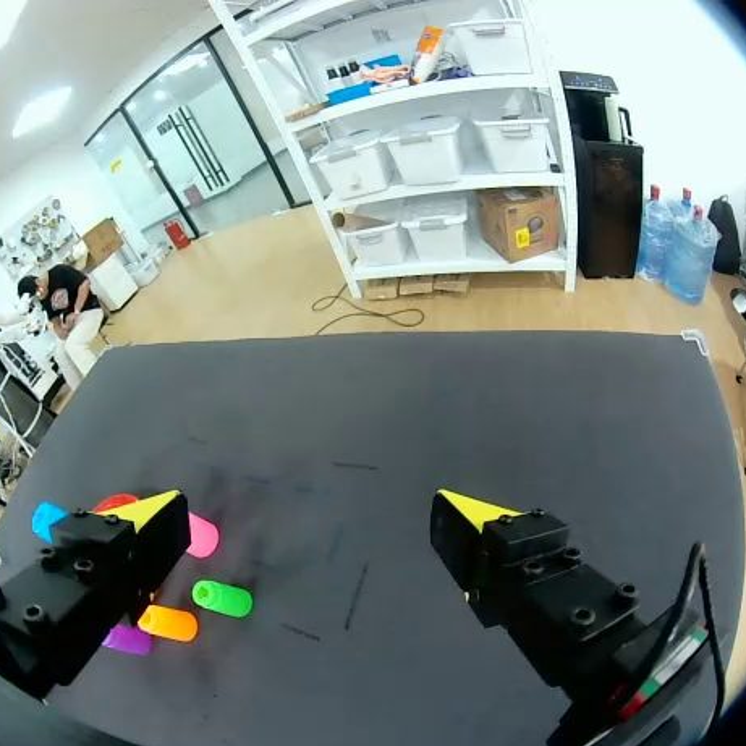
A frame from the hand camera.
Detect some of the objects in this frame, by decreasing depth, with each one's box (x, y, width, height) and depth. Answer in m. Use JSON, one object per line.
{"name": "cardboard box", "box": [83, 218, 40, 52], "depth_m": 3.077}
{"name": "cardboard box", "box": [362, 278, 38, 23], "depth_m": 1.662}
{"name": "cardboard box", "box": [400, 275, 34, 21], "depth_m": 1.542}
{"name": "white storage bin", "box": [341, 202, 70, 63], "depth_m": 1.447}
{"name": "cardboard box", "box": [434, 273, 37, 22], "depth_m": 1.425}
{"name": "white metal shelf", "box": [353, 235, 213, 45], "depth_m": 1.329}
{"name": "white storage bin", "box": [401, 194, 67, 68], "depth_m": 1.283}
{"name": "white storage bin", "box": [311, 129, 77, 70], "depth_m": 1.155}
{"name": "cardboard box", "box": [477, 188, 83, 74], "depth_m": 1.111}
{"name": "white metal shelf", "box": [325, 162, 240, 48], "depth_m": 1.025}
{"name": "white storage bin", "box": [380, 117, 83, 67], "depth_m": 1.009}
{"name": "white storage bin", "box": [474, 118, 76, 55], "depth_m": 0.875}
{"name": "green plastic cup", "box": [193, 579, 59, 39], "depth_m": 0.228}
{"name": "orange plastic cup", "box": [138, 605, 61, 37], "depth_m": 0.220}

